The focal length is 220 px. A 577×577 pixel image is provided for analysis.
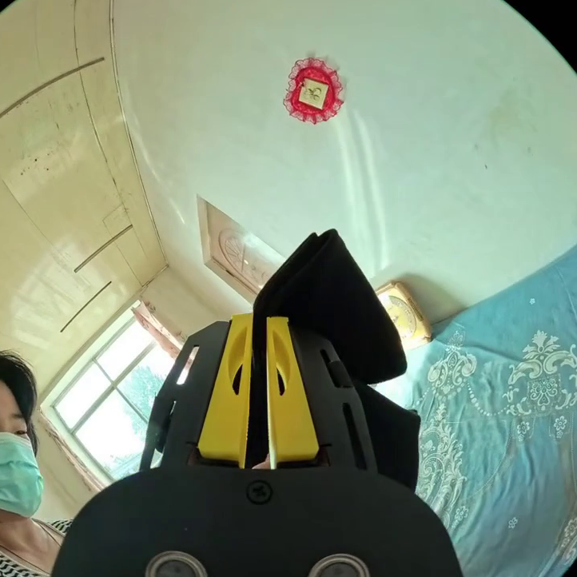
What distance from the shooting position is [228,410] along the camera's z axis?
63 mm

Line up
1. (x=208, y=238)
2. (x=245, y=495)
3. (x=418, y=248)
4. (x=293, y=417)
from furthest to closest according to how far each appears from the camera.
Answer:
(x=208, y=238) > (x=418, y=248) > (x=293, y=417) > (x=245, y=495)

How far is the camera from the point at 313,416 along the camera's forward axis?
0.212 feet

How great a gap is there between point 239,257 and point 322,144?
1.42m

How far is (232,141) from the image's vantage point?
3.650 feet

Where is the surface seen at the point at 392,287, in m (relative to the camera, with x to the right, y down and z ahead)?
(0.543, -0.018, 1.114)

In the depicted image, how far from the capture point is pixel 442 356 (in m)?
0.85

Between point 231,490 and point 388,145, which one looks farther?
point 388,145

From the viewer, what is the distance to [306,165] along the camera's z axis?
99.8 cm

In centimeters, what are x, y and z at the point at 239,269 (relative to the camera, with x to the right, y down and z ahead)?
(-50.2, -20.0, 227.2)

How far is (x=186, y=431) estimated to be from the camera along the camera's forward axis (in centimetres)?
5.3

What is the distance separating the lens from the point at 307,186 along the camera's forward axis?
42.72 inches

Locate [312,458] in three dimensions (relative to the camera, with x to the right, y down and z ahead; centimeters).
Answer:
(0.9, 4.9, 5.4)

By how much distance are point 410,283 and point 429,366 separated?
1.360 feet

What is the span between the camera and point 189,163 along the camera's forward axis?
1.47 m

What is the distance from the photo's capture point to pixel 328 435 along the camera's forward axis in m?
0.06

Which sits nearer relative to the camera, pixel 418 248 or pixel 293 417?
pixel 293 417

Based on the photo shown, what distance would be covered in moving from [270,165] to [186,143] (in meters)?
0.74

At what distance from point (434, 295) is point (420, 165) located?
61.3cm

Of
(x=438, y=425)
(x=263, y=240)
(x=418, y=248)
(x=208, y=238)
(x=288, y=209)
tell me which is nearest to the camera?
(x=438, y=425)

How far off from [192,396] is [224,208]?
5.759 ft

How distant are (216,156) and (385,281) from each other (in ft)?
4.13

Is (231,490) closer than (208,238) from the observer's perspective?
Yes
